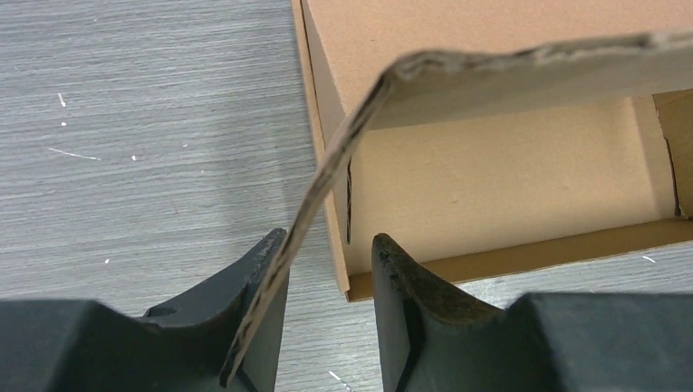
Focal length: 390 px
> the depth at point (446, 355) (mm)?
53 mm, roughly.
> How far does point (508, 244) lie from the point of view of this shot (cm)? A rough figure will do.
I'd say 28 cm.
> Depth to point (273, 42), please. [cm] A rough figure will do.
About 28 cm.
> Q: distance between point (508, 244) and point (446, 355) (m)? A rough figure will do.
roughly 0.25 m
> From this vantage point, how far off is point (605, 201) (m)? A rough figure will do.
It's about 0.29 m away.
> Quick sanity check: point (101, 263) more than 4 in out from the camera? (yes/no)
yes
